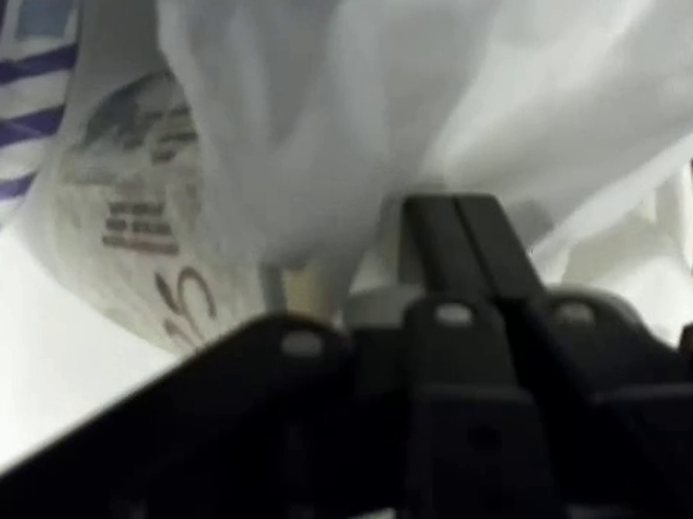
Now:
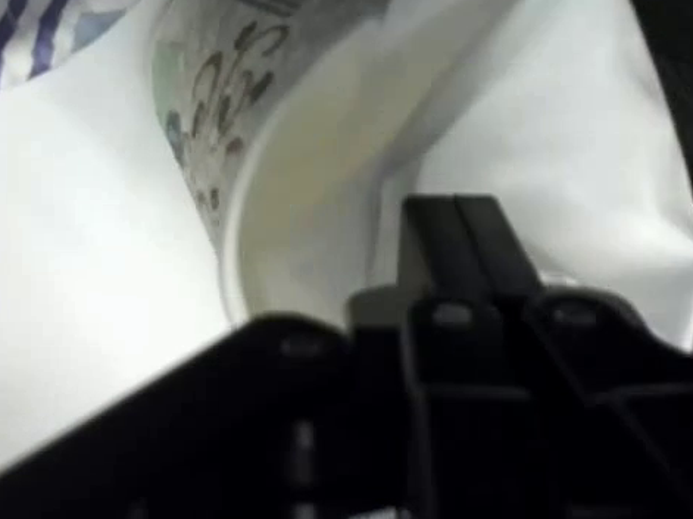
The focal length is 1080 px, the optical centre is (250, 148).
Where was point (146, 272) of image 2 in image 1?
out of view
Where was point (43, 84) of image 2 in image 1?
out of view
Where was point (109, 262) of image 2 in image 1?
out of view
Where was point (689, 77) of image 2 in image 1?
hidden
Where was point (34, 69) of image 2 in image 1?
out of view
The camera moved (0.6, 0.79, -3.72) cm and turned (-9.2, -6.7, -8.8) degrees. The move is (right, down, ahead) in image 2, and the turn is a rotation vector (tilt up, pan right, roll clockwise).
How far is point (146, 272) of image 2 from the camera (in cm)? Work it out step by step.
In image 1: out of view, so can't triangulate
Depth ≈ 31.9 cm
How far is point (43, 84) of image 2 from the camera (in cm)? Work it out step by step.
In image 1: out of view, so can't triangulate
Depth ≈ 28.9 cm
